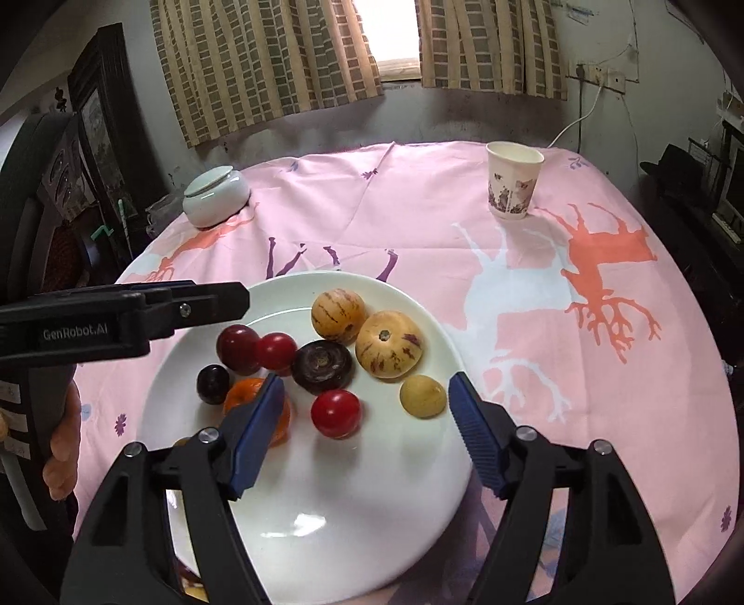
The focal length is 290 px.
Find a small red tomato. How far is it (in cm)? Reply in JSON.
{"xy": [337, 410], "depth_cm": 16.0}
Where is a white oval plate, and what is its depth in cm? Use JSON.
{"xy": [334, 520], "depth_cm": 13.5}
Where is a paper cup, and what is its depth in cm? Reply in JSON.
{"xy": [515, 164], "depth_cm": 25.2}
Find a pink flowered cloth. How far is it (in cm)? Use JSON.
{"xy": [572, 318], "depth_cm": 19.5}
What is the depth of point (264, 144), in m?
1.03
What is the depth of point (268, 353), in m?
0.20
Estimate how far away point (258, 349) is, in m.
0.20
